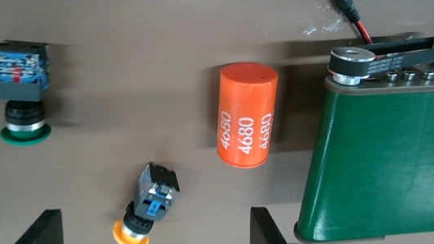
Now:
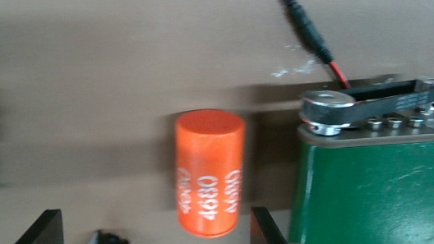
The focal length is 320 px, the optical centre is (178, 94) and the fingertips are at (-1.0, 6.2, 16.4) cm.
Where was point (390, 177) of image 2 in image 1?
[402, 121]
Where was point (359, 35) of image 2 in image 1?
out of view
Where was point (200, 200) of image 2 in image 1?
[239, 138]
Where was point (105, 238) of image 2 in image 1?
[156, 169]
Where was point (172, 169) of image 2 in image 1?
[215, 112]
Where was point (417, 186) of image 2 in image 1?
[425, 131]
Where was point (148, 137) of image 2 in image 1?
[194, 86]
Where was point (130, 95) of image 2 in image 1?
[180, 50]
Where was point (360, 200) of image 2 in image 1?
[374, 142]
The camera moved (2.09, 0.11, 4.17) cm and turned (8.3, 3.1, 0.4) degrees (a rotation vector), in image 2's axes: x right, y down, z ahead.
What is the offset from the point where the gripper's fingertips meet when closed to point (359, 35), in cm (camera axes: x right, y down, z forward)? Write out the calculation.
In image 1: out of view, so can't triangulate
Depth ≈ 23.8 cm
Right of the camera ≈ 13.6 cm
Down from the camera ≈ -4.5 cm
Offset = (right, down, depth) - fingertips = (13.6, -4.5, 23.8) - (-1.0, 6.2, 16.4) = (14.6, -10.7, 7.4) cm
Between the fingers? no
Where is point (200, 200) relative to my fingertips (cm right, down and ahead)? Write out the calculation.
In image 1: (239, 138)
Lens distortion: small
Without the rotation = (239, 138) rotated by (-8.3, -3.1, -0.4) degrees = (223, 186)
Parallax in x = 223 - 200 = 23 px
Pixels from centre = 223 - 178 = 45 px
Depth = (focal length * move right - pixels from centre * move ahead) / parallax = (320 * 2.09 - 45 * 4.17) / 23 = (668.8 - 187.65) / 23 = 481.15 / 23 = 20.9 cm
Right of the camera = (x - centre x) * depth / focal length = (200 - 178) * 20.9 / 320 = 1.4 cm
Down from the camera = (y - centre y) * depth / focal length = (200 - 94) * 20.9 / 320 = 6.9 cm
Offset = (right, down, depth) - fingertips = (1.4, 6.9, 20.9) - (-1.0, 6.2, 16.4) = (2.4, 0.7, 4.5) cm
Between the fingers? no
